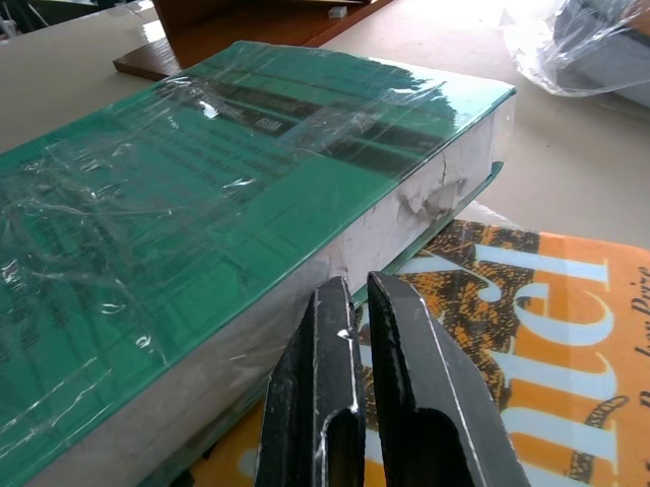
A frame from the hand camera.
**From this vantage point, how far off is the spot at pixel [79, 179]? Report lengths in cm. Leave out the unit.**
14.6

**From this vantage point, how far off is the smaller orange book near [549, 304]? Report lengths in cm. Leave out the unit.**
11.0

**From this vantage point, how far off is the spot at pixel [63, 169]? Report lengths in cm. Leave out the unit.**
15.5

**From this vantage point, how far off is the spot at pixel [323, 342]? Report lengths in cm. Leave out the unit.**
7.1

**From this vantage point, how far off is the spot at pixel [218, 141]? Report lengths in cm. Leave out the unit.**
14.6

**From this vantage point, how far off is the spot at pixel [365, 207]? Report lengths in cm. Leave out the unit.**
10.0

